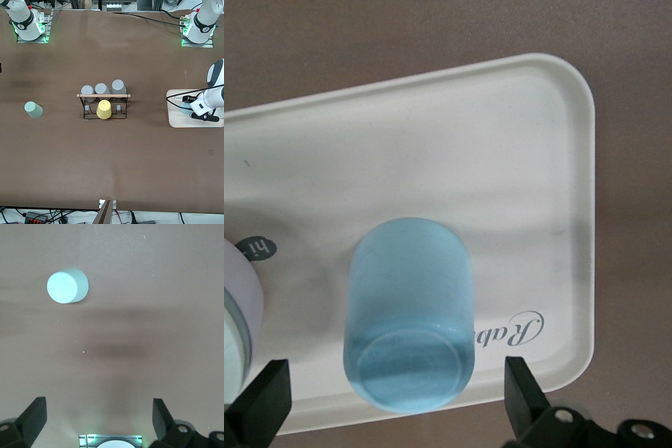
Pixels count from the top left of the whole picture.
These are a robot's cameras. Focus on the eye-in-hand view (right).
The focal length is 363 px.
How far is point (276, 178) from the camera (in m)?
0.20
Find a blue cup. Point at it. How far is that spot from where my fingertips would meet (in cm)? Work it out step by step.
Where the fingertips would meet: at (398, 365), depth ≈ 16.4 cm
Blue cup: at (407, 312), depth ≈ 14.3 cm
Ahead = object depth - fingertip depth = 14.3 - 16.4 = -2.1 cm
Right of the fingertips ≈ 0.5 cm
Down from the fingertips ≈ -2.9 cm
Total distance = √(ahead² + right² + down²) = √((-2.1)² + 0.5² + (-2.9)²) = 3.6 cm
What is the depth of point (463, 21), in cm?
17.7
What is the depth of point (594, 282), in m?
0.23
